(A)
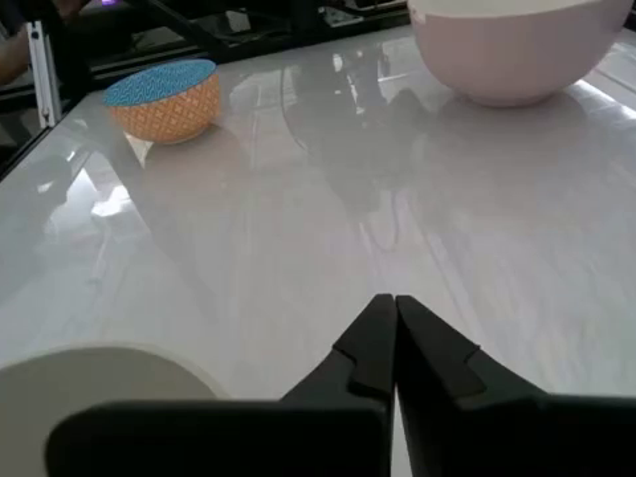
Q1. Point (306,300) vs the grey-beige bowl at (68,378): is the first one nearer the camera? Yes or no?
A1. No

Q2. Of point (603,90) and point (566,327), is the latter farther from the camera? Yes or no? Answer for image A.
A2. No

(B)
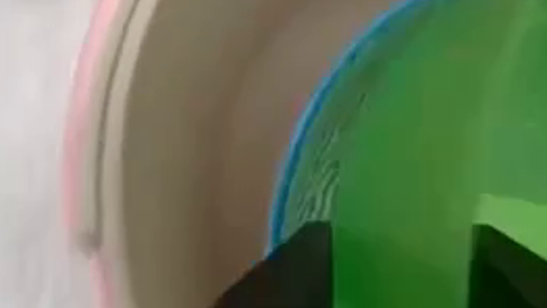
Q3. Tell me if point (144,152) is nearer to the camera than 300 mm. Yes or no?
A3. Yes

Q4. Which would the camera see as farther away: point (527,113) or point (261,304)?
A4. Point (527,113)

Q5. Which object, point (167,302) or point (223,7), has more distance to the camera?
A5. Point (223,7)

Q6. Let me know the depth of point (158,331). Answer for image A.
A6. Approximately 253 mm

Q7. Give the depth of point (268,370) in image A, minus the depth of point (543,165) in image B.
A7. 83 mm

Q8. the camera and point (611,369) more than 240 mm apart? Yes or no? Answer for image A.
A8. No

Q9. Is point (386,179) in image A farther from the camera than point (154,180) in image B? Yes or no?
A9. Yes

